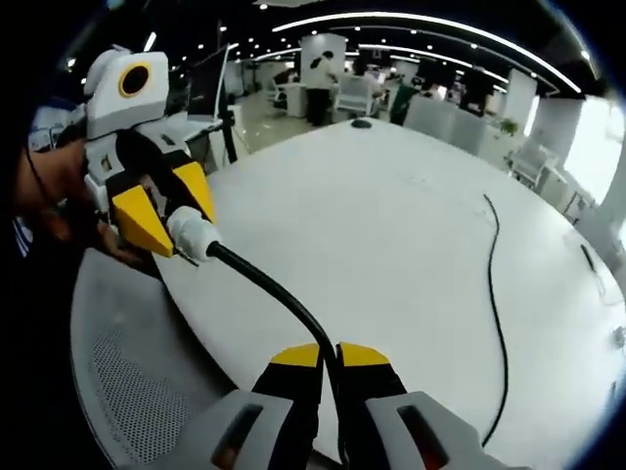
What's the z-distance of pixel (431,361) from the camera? Close to 211 mm.
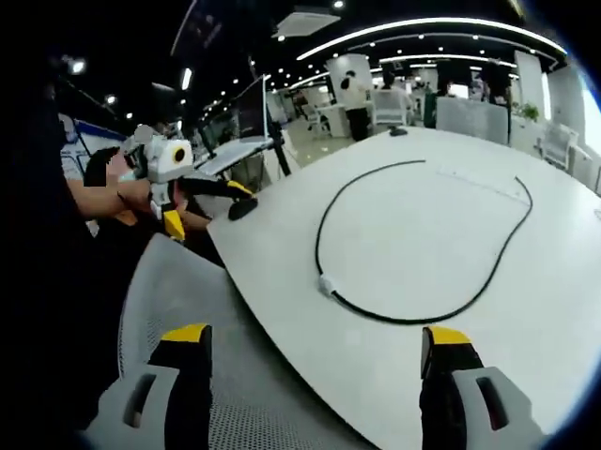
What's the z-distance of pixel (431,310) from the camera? Close to 208 mm.
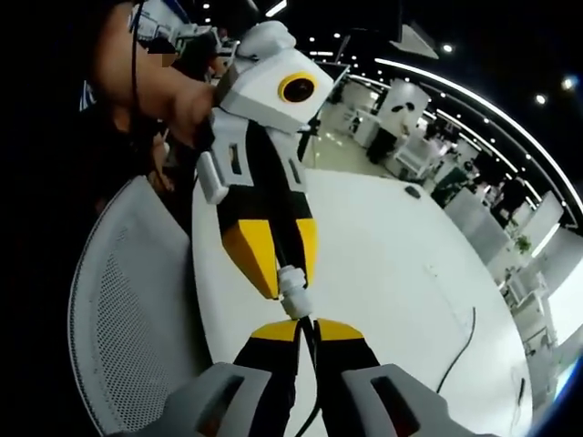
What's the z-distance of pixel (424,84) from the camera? Close to 3247 mm.
